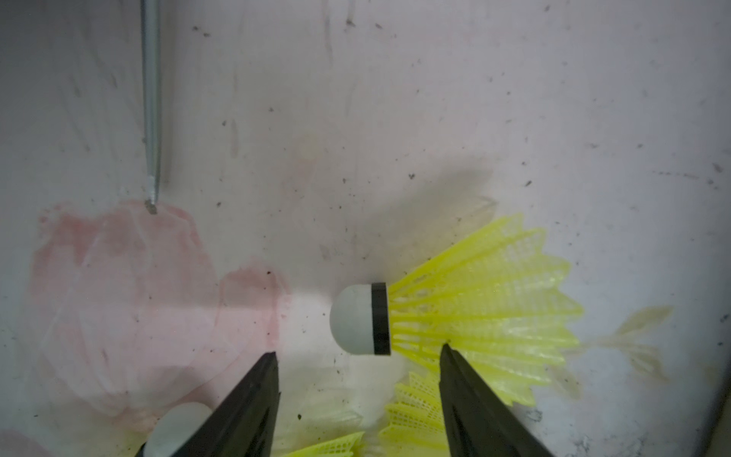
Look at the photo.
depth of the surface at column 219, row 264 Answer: approx. 11 centimetres
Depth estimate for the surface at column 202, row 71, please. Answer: approx. 10 centimetres
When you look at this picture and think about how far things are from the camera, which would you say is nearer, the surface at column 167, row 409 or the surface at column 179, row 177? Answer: the surface at column 179, row 177
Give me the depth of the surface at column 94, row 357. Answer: approx. 12 centimetres
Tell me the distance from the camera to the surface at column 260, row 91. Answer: approx. 10 centimetres
